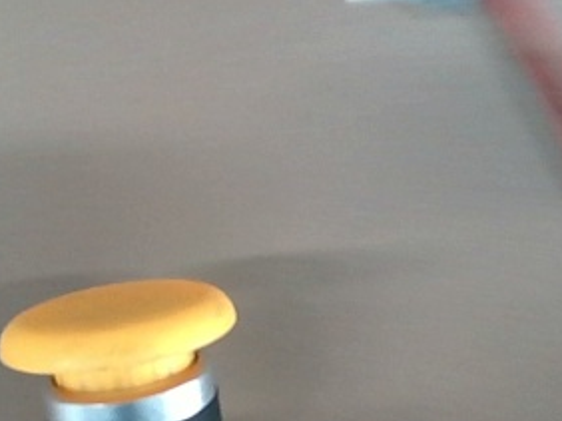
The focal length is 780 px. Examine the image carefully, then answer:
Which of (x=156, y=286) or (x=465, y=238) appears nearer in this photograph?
(x=156, y=286)

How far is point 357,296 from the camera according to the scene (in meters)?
0.177

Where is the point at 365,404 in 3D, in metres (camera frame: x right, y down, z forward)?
(0.020, 0.046, 0.180)

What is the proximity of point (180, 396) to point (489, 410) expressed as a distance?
0.316 feet

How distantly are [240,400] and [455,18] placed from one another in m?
0.095

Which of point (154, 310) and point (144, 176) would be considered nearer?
point (154, 310)

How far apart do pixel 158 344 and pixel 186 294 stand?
0.049ft

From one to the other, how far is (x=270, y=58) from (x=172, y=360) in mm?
74

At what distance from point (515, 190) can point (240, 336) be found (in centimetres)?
6.9

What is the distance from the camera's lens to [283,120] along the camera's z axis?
16.9 cm

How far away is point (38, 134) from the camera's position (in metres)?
0.164

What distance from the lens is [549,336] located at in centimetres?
18.3

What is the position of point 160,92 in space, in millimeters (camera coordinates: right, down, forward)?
(-26, -24, 166)

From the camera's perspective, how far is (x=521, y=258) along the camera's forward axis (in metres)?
0.179

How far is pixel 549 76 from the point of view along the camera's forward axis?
174 mm

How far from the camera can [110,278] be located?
17.0 cm

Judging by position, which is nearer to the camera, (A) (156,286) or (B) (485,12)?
(A) (156,286)

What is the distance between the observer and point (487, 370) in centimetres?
18.2

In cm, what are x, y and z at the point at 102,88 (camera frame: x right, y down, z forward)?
(-3.7, -2.5, 16.4)

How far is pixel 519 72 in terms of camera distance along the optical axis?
0.569 feet

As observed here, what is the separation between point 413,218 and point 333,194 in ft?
0.062
